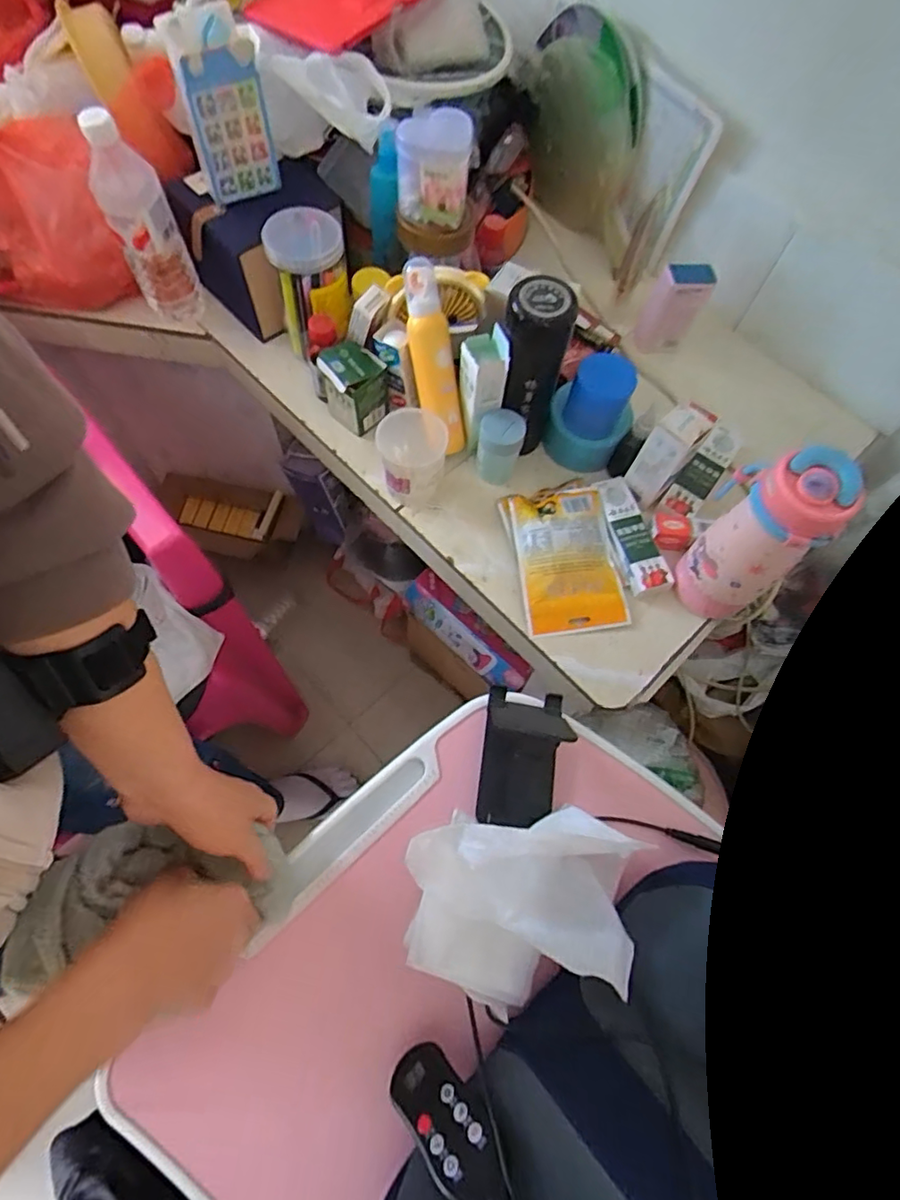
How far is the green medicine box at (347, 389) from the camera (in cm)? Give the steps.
Opposite edges: (352, 341), (353, 434)
Physical size ≈ 10.9 cm
Size in pixels = √((353 − 352)² + (434 − 341)²) = 93 px
Focal length ≈ 580 px
Depth = focal length × physical size / size in pixels = 580 × 10.9 / 93 = 68.0 cm
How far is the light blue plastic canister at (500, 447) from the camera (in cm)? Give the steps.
Opposite edges: (506, 409), (495, 485)
Physical size ≈ 8.8 cm
Size in pixels = √((506 − 495)² + (485 − 409)²) = 77 px
Depth = focal length × physical size / size in pixels = 580 × 8.8 / 77 = 66.3 cm
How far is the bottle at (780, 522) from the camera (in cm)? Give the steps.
Opposite edges: (676, 597), (850, 457)
Physical size ≈ 21.5 cm
Size in pixels = √((850 − 676)² + (597 − 457)²) = 223 px
Depth = focal length × physical size / size in pixels = 580 × 21.5 / 223 = 55.9 cm
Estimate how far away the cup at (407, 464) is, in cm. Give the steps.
Opposite edges: (413, 407), (413, 508)
Physical size ≈ 11.5 cm
Size in pixels = 508 − 407 = 101 px
Depth = focal length × physical size / size in pixels = 580 × 11.5 / 101 = 66.0 cm
